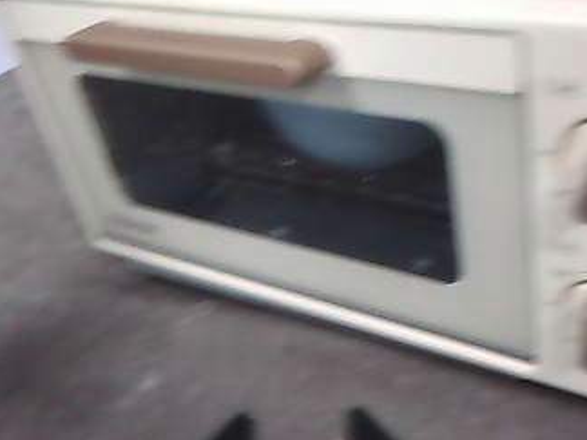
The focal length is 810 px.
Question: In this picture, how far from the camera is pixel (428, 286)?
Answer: I'd say 15.4in.

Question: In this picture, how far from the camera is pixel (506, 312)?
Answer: I'd say 14.5in.

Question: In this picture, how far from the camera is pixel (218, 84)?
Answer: I'd say 14.6in.

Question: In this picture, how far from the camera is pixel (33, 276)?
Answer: I'd say 22.5in.

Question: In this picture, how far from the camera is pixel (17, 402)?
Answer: I'd say 18.3in.

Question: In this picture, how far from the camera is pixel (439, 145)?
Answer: I'd say 13.3in.

